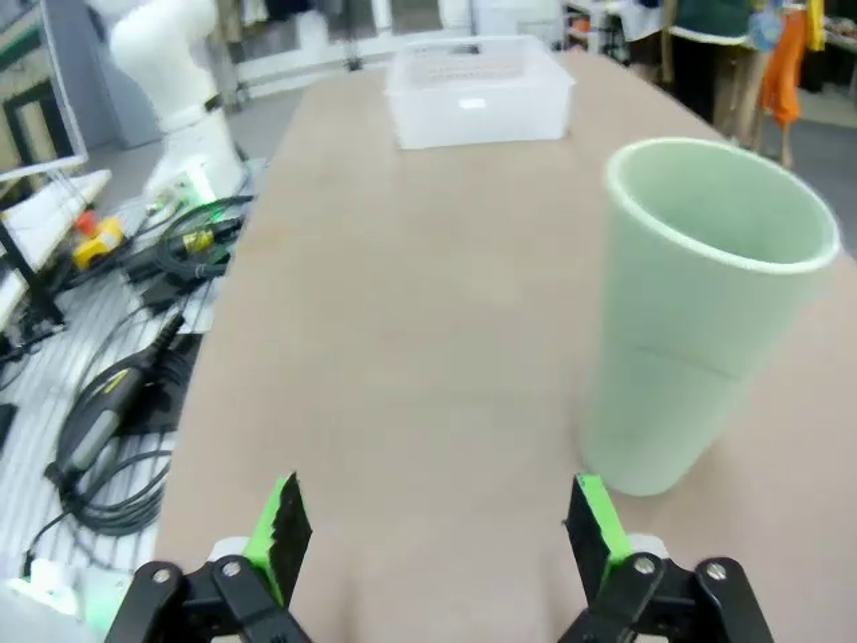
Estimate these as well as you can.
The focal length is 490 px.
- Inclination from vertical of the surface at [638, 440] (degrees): 4°
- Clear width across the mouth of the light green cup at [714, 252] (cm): 8 cm
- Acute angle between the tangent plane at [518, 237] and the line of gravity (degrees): 90°
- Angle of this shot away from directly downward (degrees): 46°
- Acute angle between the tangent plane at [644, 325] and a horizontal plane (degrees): 86°
